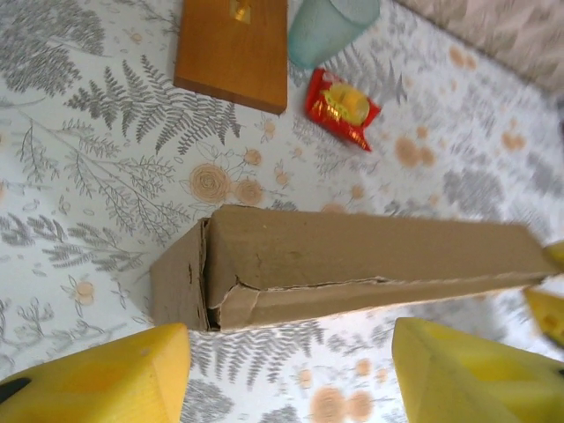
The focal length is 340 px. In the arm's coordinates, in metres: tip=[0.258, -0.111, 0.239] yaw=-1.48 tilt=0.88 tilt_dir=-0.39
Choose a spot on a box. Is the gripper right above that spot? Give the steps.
Box: pixel (249, 268)
Going straight down, the gripper lands at: (221, 331)
Gap right in the picture ≈ 0.004 m
Gap up in the picture ≈ 0.025 m
Picture right, in the arm's axes = (cos(yaw), sin(yaw)) = (cos(-1.48), sin(-1.48)) = (0.091, -0.996)
Picture up, in the arm's axes = (-sin(yaw), cos(yaw)) = (0.996, 0.091)
Move = gap right × picture right + gap up × picture up = 0.004 × (0.091, -0.996) + 0.025 × (0.996, 0.091) = (0.025, -0.002) m
Target = tip + move = (0.258, -0.111) + (0.025, -0.002) = (0.283, -0.113) m
Length of the move = √(0.025² + (-0.002)²) = 0.025 m
Lined up (within 0.02 m)? 0.025 ≥ 0.02, so no
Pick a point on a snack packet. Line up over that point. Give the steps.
Snack packet: pixel (336, 105)
Going straight down, the gripper lands at: (221, 331)
Gap right in the picture ≈ 0.170 m
Gap up in the picture ≈ 0.243 m
Picture right, in the arm's axes = (cos(yaw), sin(yaw)) = (cos(-1.48), sin(-1.48)) = (0.091, -0.996)
Picture up, in the arm's axes = (-sin(yaw), cos(yaw)) = (0.996, 0.091)
Move = gap right × picture right + gap up × picture up = 0.170 × (0.091, -0.996) + 0.243 × (0.996, 0.091) = (0.257, -0.147) m
Target = tip + move = (0.258, -0.111) + (0.257, -0.147) = (0.515, -0.258) m
Length of the move = √(0.257² + (-0.147)²) = 0.296 m
Lined up to begin with (within 0.02 m)? 0.296 ≥ 0.02, so no
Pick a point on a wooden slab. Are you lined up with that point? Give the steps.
Wooden slab: pixel (232, 59)
Going straight down, the gripper lands at: (221, 331)
Gap right in the picture ≈ 0.045 m
Gap up in the picture ≈ 0.264 m
Picture right, in the arm's axes = (cos(yaw), sin(yaw)) = (cos(-1.48), sin(-1.48)) = (0.091, -0.996)
Picture up, in the arm's axes = (-sin(yaw), cos(yaw)) = (0.996, 0.091)
Move = gap right × picture right + gap up × picture up = 0.045 × (0.091, -0.996) + 0.264 × (0.996, 0.091) = (0.267, -0.021) m
Target = tip + move = (0.258, -0.111) + (0.267, -0.021) = (0.525, -0.132) m
Length of the move = √(0.267² + (-0.021)²) = 0.268 m
Lined up (within 0.02 m)? 0.268 ≥ 0.02, so no
